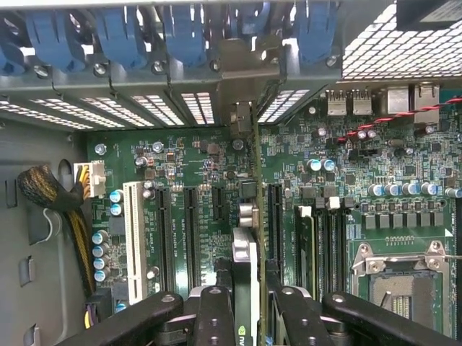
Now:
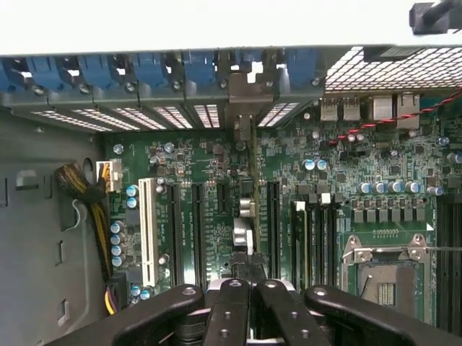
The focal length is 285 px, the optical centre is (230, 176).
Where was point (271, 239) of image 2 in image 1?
[273, 248]
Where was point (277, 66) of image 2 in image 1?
[284, 42]
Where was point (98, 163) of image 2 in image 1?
[76, 165]
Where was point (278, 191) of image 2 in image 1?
[280, 195]
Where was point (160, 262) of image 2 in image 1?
[149, 276]
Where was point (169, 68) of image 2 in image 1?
[148, 45]
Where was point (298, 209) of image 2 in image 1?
[303, 215]
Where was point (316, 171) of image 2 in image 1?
[322, 172]
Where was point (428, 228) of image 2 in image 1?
[446, 234]
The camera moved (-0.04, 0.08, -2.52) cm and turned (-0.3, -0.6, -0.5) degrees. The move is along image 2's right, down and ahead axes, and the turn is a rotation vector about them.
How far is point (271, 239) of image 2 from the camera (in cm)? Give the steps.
Match in image 1: (273, 248)
Lens distortion: small
Corrected for the turn = (273, 248) rotated by (0.3, 0.6, 0.5) degrees = (275, 247)
Disparity in y = 247 − 239 = 8 px, too small to triangulate
Depth by eye ≈ 23.6 cm
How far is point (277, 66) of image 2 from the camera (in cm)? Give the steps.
Match in image 1: (284, 42)
Lens distortion: small
Corrected for the turn = (284, 42) rotated by (0.3, 0.6, 0.5) degrees = (288, 40)
Disparity in y = 40 − 66 = -26 px
Pixels from centre = 40 − 176 = -136 px
Depth = (focal length × move down − pixels from centre × move ahead) / disparity = (285 × 0.08 − (-136) × (-2.52)) / (-26) = (22.8 − 342.72) / (-26) = -319.92 / (-26) = 12.3 cm
